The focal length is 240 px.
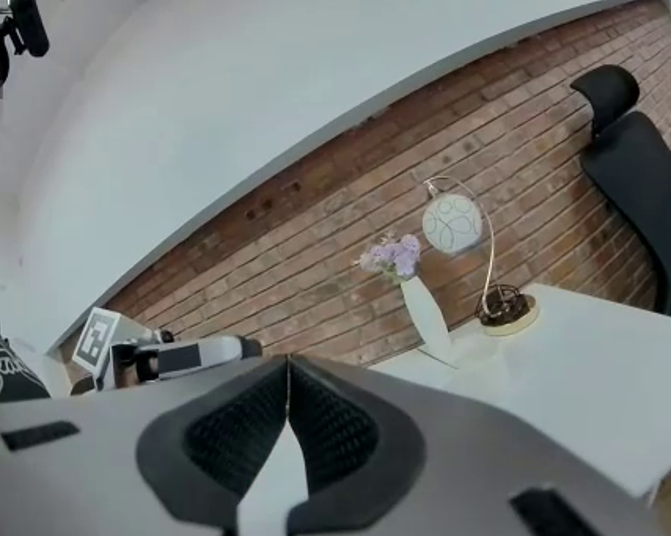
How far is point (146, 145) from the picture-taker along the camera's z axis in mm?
682

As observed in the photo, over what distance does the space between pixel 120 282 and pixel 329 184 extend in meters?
1.007

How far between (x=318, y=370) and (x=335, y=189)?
0.707m

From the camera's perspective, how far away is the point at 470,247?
0.684m

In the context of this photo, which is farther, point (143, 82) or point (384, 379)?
point (143, 82)

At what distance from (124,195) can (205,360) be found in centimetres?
100.9

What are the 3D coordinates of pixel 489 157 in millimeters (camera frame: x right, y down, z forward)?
(492, -322, 651)

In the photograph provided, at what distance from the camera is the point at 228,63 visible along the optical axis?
23.65 inches

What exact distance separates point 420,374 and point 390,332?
177 millimetres

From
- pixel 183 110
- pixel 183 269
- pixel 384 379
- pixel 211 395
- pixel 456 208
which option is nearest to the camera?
pixel 211 395

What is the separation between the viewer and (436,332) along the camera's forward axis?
61.8 centimetres

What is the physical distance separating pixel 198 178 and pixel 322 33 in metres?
0.632

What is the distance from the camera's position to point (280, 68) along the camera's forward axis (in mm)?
579

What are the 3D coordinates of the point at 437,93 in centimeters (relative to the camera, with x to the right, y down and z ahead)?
(36.2, -55.6, 65.4)

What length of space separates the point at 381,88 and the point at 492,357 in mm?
714

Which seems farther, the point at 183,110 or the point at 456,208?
the point at 183,110

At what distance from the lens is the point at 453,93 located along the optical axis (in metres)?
0.646

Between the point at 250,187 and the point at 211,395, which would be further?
the point at 250,187

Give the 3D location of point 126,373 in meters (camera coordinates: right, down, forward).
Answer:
(-0.187, 0.106, 0.162)

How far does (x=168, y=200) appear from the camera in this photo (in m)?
0.684

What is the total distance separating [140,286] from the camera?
3.037ft

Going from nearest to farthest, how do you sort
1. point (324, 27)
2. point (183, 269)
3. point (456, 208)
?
point (456, 208)
point (324, 27)
point (183, 269)

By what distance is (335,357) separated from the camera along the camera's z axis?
30.68 inches
